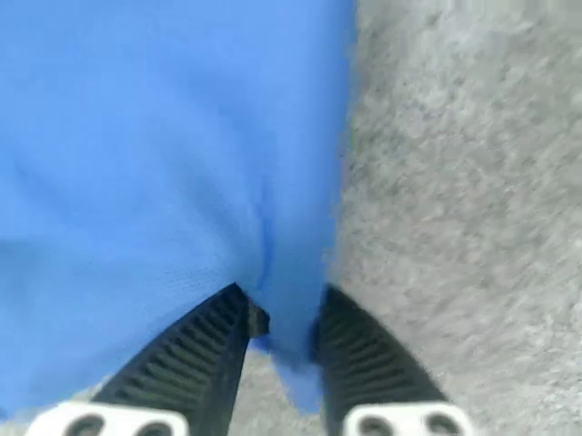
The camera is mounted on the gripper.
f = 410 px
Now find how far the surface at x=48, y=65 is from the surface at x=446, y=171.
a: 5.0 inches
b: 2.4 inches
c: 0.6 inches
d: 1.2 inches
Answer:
a: 5.0 inches
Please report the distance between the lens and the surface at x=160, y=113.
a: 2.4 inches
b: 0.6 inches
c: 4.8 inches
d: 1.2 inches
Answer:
c: 4.8 inches
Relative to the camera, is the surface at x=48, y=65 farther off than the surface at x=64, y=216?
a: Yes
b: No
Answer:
b: No
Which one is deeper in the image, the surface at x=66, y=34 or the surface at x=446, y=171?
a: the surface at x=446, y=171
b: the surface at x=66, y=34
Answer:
a: the surface at x=446, y=171
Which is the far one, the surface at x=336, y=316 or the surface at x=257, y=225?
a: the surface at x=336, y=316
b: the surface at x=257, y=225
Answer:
b: the surface at x=257, y=225
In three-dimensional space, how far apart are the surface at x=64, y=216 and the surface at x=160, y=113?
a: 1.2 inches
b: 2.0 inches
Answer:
b: 2.0 inches
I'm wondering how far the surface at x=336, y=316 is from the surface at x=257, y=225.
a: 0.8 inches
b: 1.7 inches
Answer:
b: 1.7 inches
